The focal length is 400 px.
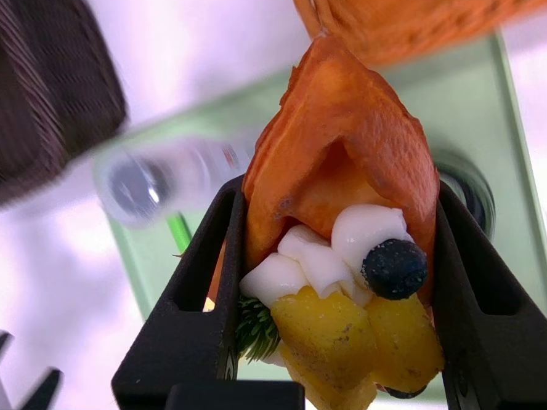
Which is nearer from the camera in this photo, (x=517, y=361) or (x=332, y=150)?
(x=517, y=361)

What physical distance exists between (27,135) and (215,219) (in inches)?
17.78

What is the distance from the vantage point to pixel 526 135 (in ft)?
0.765

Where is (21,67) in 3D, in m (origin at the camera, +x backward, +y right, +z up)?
(-0.292, -0.178, 0.098)

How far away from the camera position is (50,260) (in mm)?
527

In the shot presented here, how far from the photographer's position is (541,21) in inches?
8.57

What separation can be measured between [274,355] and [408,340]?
0.111ft

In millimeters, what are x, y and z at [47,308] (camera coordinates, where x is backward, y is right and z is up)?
(-558, -307, -141)

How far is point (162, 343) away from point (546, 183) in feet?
0.807

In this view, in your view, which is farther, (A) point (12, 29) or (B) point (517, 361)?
(A) point (12, 29)

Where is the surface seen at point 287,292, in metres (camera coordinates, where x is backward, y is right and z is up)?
(-0.098, 0.004, -0.022)

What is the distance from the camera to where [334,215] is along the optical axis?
9.9 centimetres

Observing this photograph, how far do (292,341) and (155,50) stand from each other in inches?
13.27

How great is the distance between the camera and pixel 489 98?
0.237m

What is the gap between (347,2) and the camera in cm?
19.6

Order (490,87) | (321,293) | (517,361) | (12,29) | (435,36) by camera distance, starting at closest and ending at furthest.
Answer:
(517,361) < (321,293) < (435,36) < (490,87) < (12,29)

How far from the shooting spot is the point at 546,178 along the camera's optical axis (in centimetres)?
23.3

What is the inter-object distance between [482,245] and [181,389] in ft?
0.248

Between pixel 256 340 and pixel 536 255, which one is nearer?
pixel 256 340

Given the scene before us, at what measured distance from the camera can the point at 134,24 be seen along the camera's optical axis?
0.369 meters

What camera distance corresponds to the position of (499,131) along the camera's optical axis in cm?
23.8

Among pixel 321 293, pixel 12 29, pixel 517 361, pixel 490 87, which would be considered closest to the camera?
pixel 517 361

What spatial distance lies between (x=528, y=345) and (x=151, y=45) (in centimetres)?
37.3
